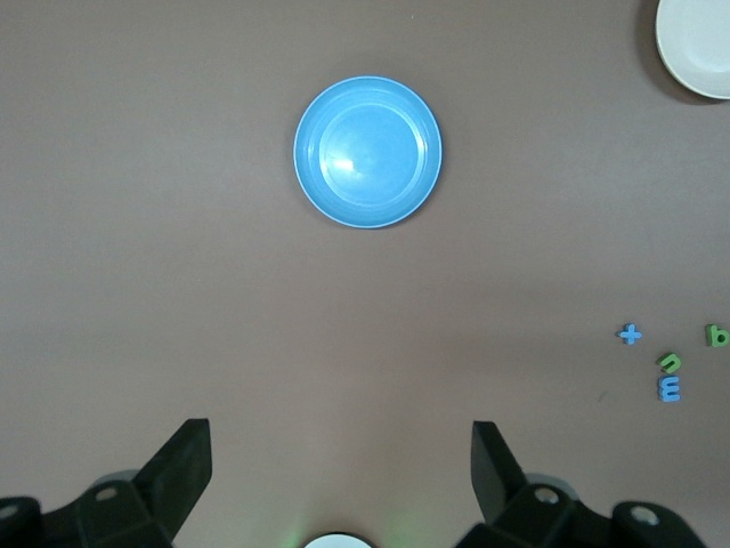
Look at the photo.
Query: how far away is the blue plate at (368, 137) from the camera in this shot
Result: That's 60.8 cm.
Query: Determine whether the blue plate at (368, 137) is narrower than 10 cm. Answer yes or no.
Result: No
